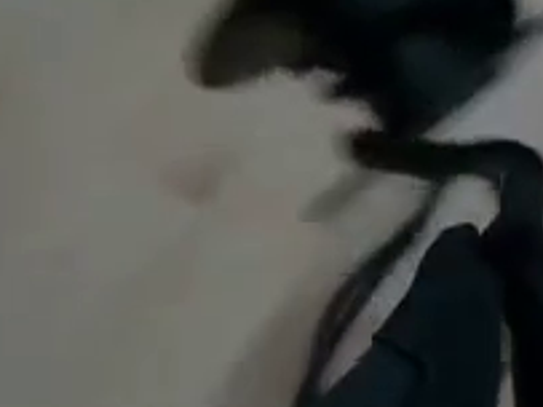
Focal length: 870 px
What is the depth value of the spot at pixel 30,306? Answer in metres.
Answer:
0.278 metres.
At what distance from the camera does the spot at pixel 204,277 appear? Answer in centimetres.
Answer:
28.6 centimetres.
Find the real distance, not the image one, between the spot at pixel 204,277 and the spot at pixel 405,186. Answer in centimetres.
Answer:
7.7 centimetres.
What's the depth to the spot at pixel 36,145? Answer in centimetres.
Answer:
31.5 centimetres.
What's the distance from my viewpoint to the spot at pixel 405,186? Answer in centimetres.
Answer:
30.9 centimetres.
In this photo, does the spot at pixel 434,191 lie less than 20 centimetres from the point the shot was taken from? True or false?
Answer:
False.
